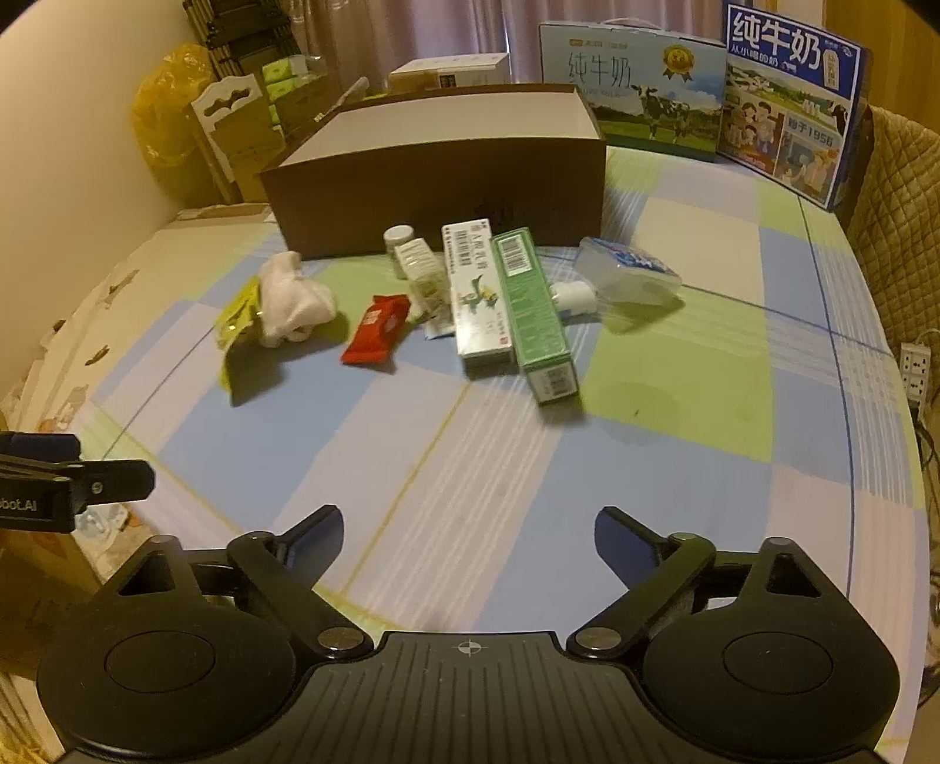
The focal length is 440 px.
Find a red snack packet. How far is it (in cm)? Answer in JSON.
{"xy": [380, 327], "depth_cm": 33.8}
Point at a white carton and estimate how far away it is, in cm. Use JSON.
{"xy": [481, 322], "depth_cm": 31.9}
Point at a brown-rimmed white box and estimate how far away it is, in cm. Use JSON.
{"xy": [510, 155], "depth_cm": 34.4}
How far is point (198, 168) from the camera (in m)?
1.076
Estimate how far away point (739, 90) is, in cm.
44.5
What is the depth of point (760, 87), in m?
0.412
